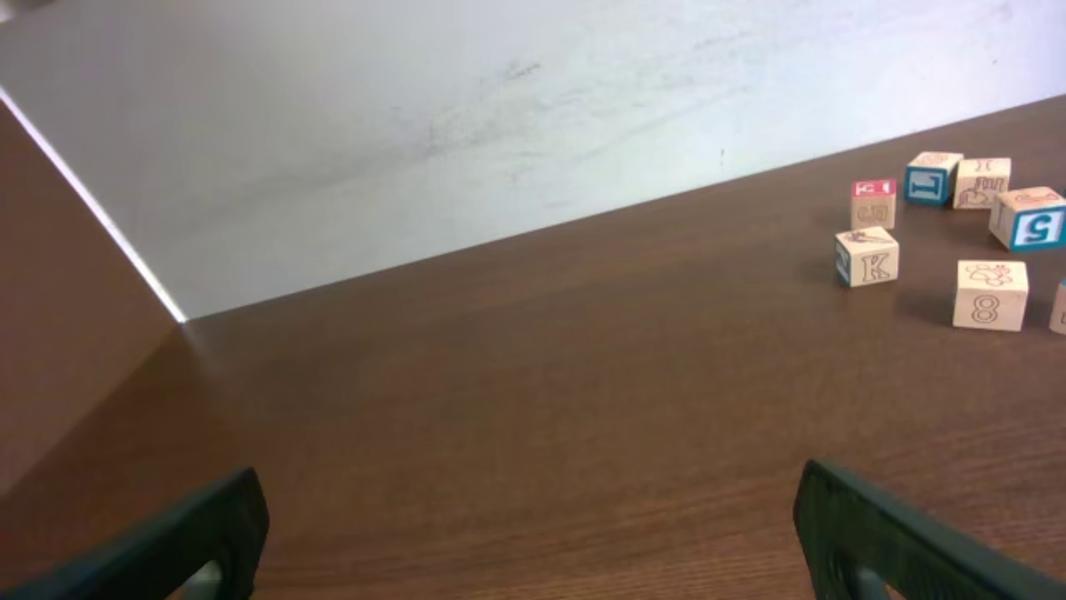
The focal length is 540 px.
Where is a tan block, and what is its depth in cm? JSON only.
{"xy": [993, 280], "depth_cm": 30.5}
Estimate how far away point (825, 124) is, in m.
0.560
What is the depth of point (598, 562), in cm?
26.5
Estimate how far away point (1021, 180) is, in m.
0.435
